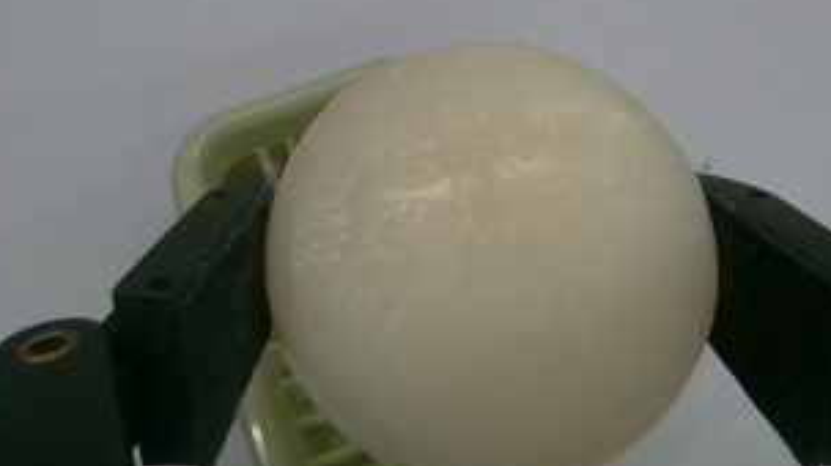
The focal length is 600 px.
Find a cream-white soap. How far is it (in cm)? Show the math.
Pixel: (492, 245)
Opposite edges: (267, 267), (714, 267)
Size in the image = 714 − 267 = 447 px
Physical size ≈ 6.1 cm
Distance = focal length × physical size ÷ size in the image = 600 × 6.1 ÷ 447 = 8.2 cm
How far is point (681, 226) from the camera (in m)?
0.08
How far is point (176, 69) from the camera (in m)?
0.21
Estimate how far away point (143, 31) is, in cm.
22.0
